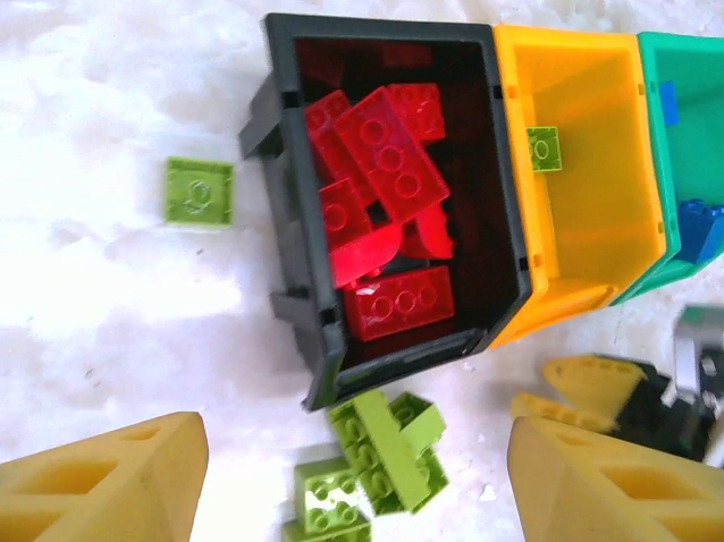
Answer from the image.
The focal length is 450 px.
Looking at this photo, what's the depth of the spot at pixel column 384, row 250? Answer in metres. Estimated at 0.246 m.
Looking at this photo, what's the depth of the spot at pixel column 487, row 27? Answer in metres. Estimated at 0.226 m.
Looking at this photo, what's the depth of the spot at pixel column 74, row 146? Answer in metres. Estimated at 0.212 m.
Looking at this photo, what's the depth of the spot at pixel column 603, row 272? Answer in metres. Estimated at 0.323 m.
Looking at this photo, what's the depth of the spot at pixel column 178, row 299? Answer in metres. Estimated at 0.233 m.
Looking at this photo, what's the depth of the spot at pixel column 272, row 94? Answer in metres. Estimated at 0.189 m.
